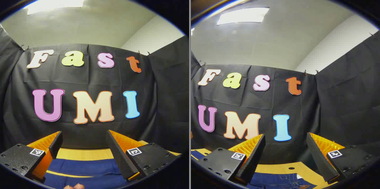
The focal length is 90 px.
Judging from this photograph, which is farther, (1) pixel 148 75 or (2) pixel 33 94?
(1) pixel 148 75

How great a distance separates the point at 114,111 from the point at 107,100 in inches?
5.11

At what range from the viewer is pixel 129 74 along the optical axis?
2.455 ft

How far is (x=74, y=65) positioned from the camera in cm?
66.7

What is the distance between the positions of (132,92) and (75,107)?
0.536 meters

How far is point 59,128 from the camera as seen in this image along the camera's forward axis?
601 millimetres

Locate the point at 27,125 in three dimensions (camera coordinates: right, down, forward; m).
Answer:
(-0.613, 0.330, 0.553)

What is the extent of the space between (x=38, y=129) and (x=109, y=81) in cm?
80.1

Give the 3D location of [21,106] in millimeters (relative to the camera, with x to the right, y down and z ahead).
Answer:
(-669, 123, 558)

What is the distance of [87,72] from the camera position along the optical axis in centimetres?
67.9

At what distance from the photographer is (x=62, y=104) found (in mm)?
624

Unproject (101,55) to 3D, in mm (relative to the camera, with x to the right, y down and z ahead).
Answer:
(73, -417, 715)

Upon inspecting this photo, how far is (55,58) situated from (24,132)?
901 mm

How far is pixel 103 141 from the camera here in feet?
2.100

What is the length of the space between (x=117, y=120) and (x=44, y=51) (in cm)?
103.6

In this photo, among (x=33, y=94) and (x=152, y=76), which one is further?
(x=152, y=76)

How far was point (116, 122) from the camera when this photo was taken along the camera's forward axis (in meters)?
0.676

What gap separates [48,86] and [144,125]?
995 mm

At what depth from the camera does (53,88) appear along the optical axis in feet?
2.051

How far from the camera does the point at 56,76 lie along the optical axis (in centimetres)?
63.5
